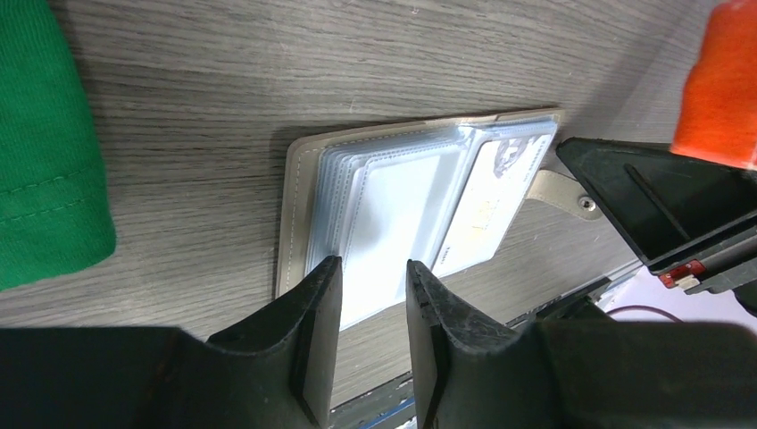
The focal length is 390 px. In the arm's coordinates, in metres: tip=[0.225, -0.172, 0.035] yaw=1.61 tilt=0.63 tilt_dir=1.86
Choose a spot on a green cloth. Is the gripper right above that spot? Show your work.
Green cloth: pixel (56, 223)
Going straight down, the gripper lands at: (354, 244)
Offset right in the image ≈ -0.078 m
Offset up in the image ≈ 0.056 m
Image right, in the arm's axes = (cos(yaw), sin(yaw)) = (cos(1.61), sin(1.61)) = (-0.039, 0.999)
Image up, in the arm's axes = (-sin(yaw), cos(yaw)) = (-0.999, -0.039)
Move = offset right × image right + offset up × image up = -0.078 × (-0.039, 0.999) + 0.056 × (-0.999, -0.039) = (-0.053, -0.080) m
Target = tip + move = (0.225, -0.172) + (-0.053, -0.080) = (0.172, -0.252) m
Length of the move = √((-0.053)² + (-0.080)²) = 0.096 m
Lined up (within 0.02 m)? 0.096 ≥ 0.02, so no
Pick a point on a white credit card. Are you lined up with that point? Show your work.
White credit card: pixel (508, 160)
Going straight down, the gripper lands at: (354, 244)
Offset right in the image ≈ 0.089 m
Offset up in the image ≈ 0.007 m
Image right, in the arm's axes = (cos(yaw), sin(yaw)) = (cos(1.61), sin(1.61)) = (-0.039, 0.999)
Image up, in the arm's axes = (-sin(yaw), cos(yaw)) = (-0.999, -0.039)
Move = offset right × image right + offset up × image up = 0.089 × (-0.039, 0.999) + 0.007 × (-0.999, -0.039) = (-0.010, 0.089) m
Target = tip + move = (0.225, -0.172) + (-0.010, 0.089) = (0.215, -0.083) m
Length of the move = √((-0.010)² + 0.089²) = 0.090 m
Lined up (within 0.02 m)? 0.090 ≥ 0.02, so no
